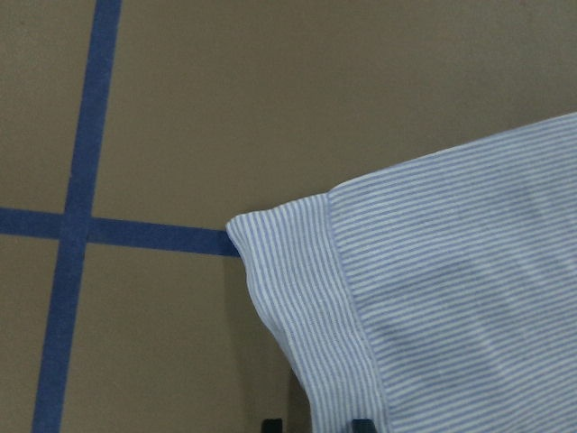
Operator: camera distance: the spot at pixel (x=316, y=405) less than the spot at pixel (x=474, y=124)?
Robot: Yep
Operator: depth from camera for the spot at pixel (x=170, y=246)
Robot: 0.165 metres
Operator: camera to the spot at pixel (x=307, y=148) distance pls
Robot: 0.174 metres
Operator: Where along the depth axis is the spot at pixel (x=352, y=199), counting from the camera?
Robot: 0.172 metres
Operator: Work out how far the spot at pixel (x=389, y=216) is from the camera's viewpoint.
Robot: 0.173 metres
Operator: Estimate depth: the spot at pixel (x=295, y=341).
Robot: 0.154 metres
